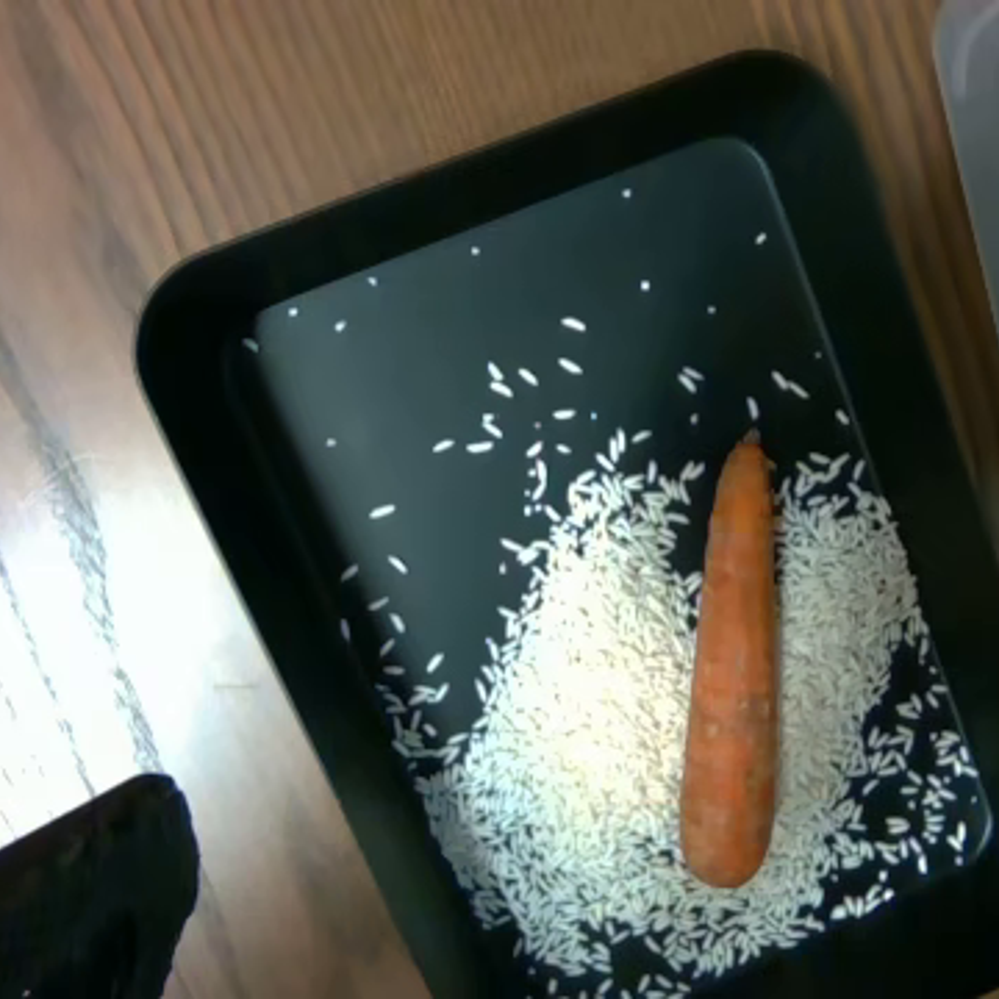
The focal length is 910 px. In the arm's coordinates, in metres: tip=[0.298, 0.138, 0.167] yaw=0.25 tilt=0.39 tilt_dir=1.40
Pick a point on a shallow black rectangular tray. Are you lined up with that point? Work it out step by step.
Shallow black rectangular tray: at (728, 140)
Where the gripper would land: (507, 555)
Offset right in the picture ≈ 0.064 m
Offset up in the picture ≈ 0.121 m
Picture right, in the arm's axes = (cos(yaw), sin(yaw)) = (cos(0.25), sin(0.25)) = (0.969, 0.247)
Picture up, in the arm's axes = (-sin(yaw), cos(yaw)) = (-0.247, 0.969)
Move = offset right × picture right + offset up × picture up = 0.064 × (0.969, 0.247) + 0.121 × (-0.247, 0.969) = (0.032, 0.133) m
New position = tip + move = (0.298, 0.138) + (0.032, 0.133) = (0.330, 0.271) m
Distance to move = √(0.032² + 0.133²) = 0.137 m
Lined up (within 0.02 m)? 0.137 ≥ 0.02, so no
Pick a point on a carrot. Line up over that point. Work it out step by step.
Carrot: at (733, 695)
Where the gripper would land: (507, 555)
Offset right in the picture ≈ 0.063 m
Offset up in the picture ≈ -0.038 m
Picture right, in the arm's axes = (cos(yaw), sin(yaw)) = (cos(0.25), sin(0.25)) = (0.969, 0.247)
Picture up, in the arm's axes = (-sin(yaw), cos(yaw)) = (-0.247, 0.969)
Move = offset right × picture right + offset up × picture up = 0.063 × (0.969, 0.247) + (-0.038) × (-0.247, 0.969) = (0.070, -0.021) m
New position = tip + move = (0.298, 0.138) + (0.070, -0.021) = (0.368, 0.117) m
Distance to move = √(0.070² + (-0.021)²) = 0.073 m
Lined up before moving (within 0.02 m)? 0.073 ≥ 0.02, so no
